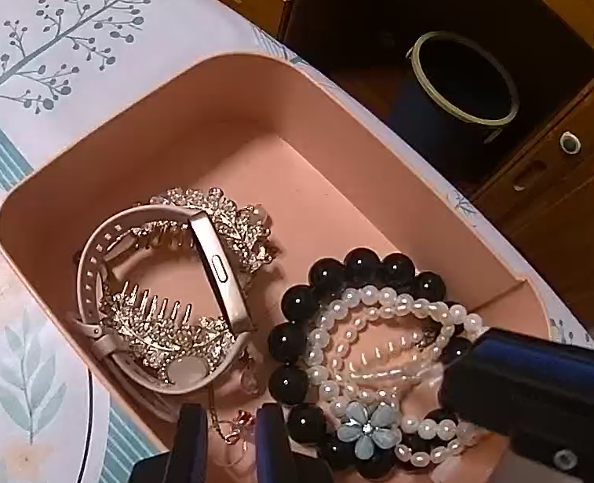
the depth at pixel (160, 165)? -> 7.6 inches
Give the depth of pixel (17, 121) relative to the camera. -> 7.9 inches
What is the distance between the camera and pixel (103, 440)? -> 6.2 inches
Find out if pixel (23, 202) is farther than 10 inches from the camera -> No
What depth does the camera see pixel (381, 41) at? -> 47.4 inches
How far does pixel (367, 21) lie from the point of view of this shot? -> 43.7 inches
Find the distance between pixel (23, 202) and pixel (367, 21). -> 44.7 inches
